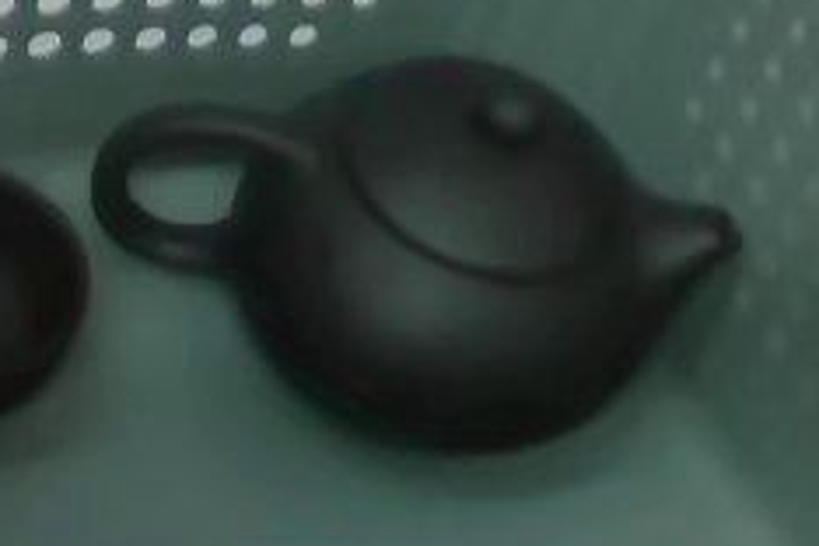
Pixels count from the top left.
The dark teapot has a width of 3.3 inches.
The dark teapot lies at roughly 14.2 inches from the camera.
